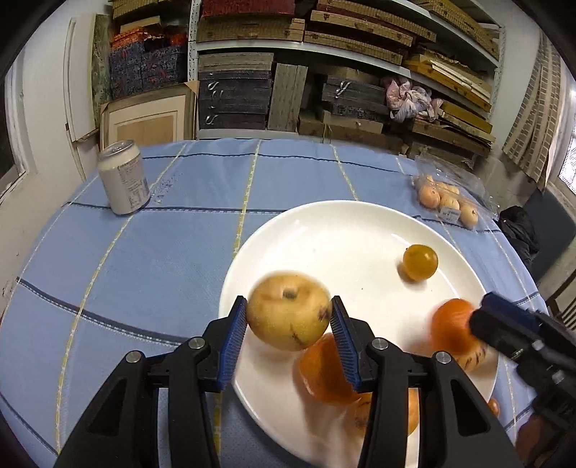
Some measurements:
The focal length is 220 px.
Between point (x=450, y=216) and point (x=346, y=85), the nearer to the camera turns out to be point (x=450, y=216).
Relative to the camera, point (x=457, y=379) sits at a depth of 49mm.
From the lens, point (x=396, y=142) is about 1096mm away.
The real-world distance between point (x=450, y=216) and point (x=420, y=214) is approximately 63mm.
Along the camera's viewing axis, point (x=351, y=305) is 182mm out.
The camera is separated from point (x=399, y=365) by 63mm.
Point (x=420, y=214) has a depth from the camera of 310mm.
